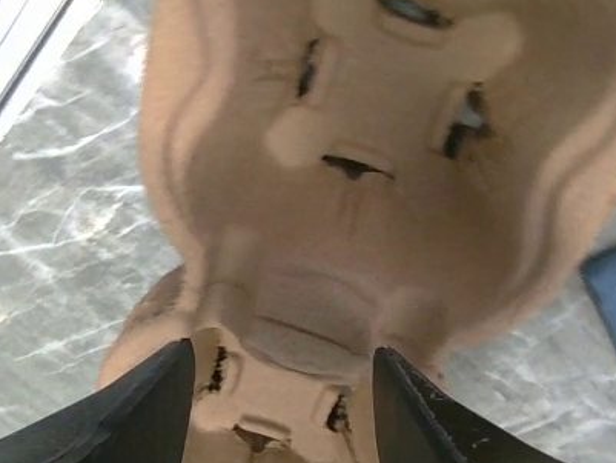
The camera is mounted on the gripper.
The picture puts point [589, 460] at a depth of 246 mm.
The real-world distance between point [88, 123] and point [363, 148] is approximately 103 mm.
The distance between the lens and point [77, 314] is 243 mm.
